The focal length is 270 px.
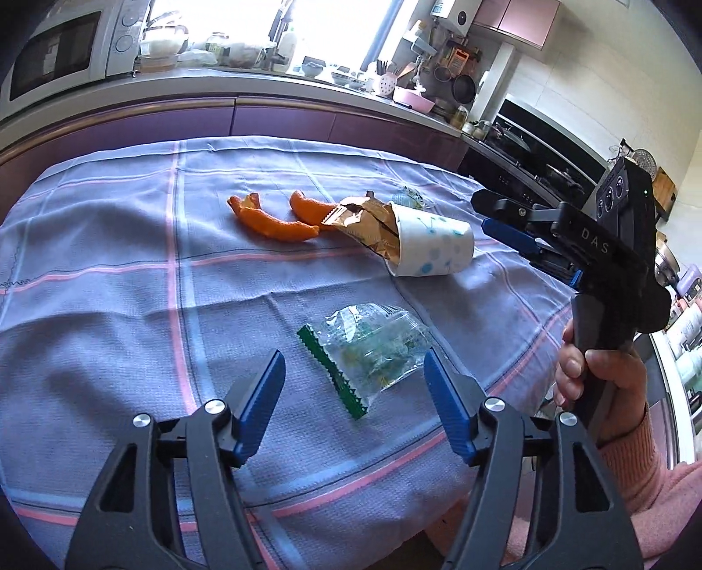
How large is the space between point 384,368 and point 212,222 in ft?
0.569

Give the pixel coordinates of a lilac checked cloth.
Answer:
(110, 281)

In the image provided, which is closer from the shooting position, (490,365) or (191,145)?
(490,365)

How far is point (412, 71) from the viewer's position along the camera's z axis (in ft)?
4.198

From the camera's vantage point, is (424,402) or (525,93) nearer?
(424,402)

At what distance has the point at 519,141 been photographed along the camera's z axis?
123.8 centimetres

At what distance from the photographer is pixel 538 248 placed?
0.202m

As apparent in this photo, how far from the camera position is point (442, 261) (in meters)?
0.223

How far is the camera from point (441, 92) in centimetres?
154.8

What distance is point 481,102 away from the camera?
1.501 metres

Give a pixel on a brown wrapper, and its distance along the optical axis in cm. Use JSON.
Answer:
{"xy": [367, 222], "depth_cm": 22.3}

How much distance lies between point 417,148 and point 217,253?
1243 millimetres

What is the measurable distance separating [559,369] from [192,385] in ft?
0.825

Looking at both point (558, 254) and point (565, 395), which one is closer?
point (565, 395)

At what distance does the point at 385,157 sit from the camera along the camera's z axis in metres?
0.452

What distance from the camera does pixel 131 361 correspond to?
99mm

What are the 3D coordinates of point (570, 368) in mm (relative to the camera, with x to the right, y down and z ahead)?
(159, 62, 144)

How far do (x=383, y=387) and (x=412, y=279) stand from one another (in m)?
0.113

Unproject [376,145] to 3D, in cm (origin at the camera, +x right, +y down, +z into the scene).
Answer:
(8.8, -53.3, 94.6)
